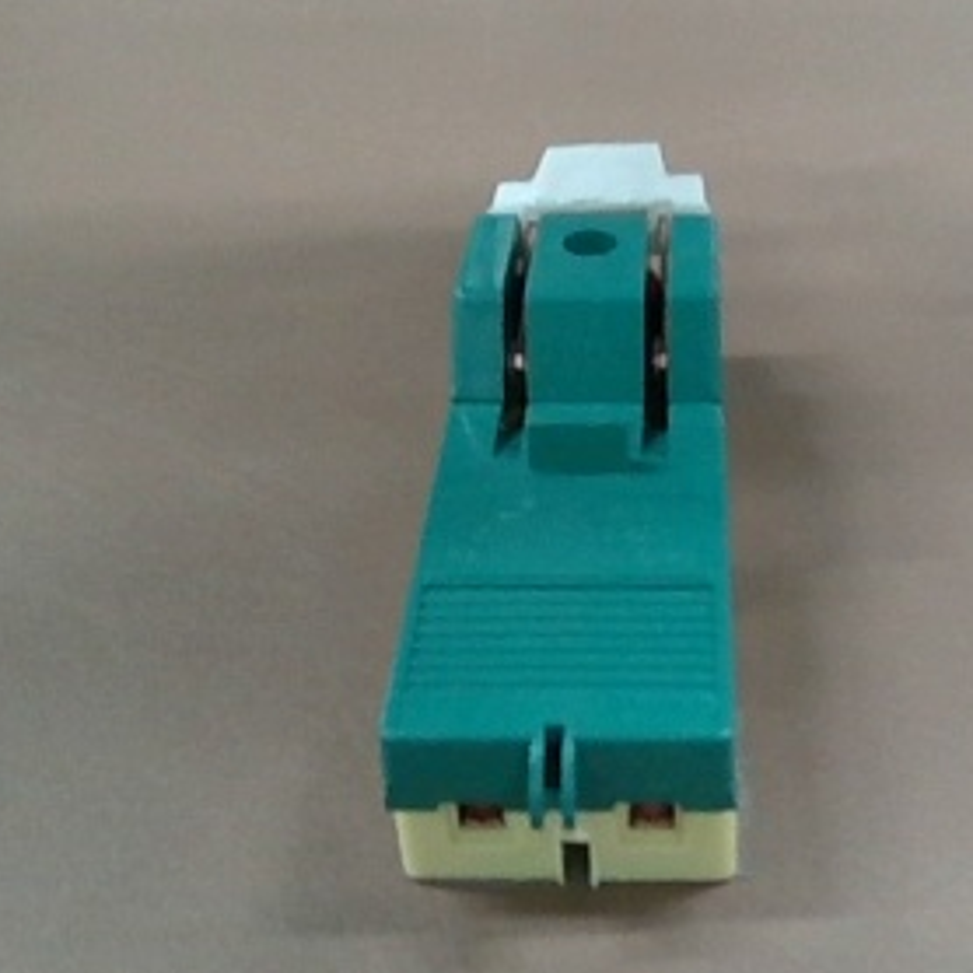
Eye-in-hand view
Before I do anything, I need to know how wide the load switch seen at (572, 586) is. 42mm
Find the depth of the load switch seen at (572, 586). 179mm
